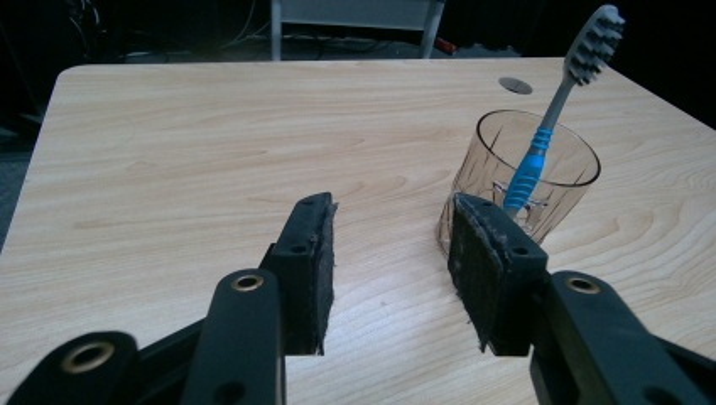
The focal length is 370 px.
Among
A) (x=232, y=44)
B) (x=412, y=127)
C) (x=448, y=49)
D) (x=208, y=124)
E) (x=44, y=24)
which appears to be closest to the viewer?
(x=208, y=124)

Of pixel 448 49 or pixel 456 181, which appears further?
pixel 448 49

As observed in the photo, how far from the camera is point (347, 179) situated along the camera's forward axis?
328 millimetres

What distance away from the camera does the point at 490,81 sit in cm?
52.0

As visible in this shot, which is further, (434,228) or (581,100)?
(581,100)

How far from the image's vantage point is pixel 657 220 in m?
0.36

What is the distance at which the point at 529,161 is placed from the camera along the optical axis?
18.9 centimetres

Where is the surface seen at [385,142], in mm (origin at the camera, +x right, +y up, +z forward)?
(28, 62, 376)

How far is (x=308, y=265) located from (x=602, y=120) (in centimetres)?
54.9

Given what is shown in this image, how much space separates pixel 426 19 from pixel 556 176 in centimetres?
165.8

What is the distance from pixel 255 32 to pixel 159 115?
1656 mm

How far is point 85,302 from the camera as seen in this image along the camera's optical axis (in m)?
0.22

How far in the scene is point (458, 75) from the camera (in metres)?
0.52

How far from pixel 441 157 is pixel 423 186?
0.178ft

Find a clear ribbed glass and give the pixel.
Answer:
[517, 184]

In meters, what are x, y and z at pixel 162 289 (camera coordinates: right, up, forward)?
(-0.123, -0.054, 0.229)

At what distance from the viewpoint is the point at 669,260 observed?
31.9cm

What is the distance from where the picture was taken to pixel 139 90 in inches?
14.66
